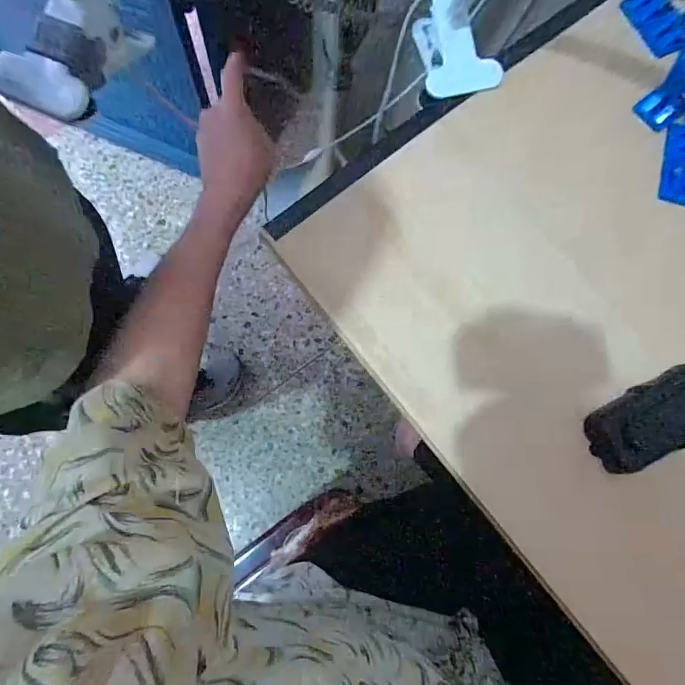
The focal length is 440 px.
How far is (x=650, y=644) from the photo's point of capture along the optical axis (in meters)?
0.393

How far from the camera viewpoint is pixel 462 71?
1.415 feet

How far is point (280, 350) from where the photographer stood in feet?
3.693

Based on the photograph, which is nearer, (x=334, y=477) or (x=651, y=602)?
(x=651, y=602)

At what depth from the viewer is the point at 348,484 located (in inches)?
41.62

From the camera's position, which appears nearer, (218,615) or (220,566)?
(218,615)

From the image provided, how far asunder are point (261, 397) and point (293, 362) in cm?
11.9

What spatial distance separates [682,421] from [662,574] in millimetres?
154

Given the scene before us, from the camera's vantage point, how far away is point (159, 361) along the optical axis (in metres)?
0.351

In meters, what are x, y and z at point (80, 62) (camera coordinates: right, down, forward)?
(-0.166, -0.175, 0.278)

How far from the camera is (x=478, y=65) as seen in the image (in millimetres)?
432

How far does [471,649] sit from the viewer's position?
404 millimetres

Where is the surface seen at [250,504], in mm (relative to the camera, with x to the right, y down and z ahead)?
(-222, 388, 1001)

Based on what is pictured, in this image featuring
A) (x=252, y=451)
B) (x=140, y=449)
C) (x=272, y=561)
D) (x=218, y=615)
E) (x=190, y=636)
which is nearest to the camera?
(x=190, y=636)

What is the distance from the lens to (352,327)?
36.9 centimetres

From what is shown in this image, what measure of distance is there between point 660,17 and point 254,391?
926 mm

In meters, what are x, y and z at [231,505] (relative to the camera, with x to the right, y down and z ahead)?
(-0.268, 0.393, 1.001)

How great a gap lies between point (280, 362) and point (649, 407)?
33.96 inches

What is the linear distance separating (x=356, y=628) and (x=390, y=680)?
4.1 centimetres

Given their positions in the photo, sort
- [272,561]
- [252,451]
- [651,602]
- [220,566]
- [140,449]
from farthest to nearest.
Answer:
[252,451] → [272,561] → [651,602] → [140,449] → [220,566]

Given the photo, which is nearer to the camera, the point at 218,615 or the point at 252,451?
the point at 218,615

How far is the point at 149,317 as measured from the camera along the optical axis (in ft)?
1.196

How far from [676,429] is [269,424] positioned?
0.849 m
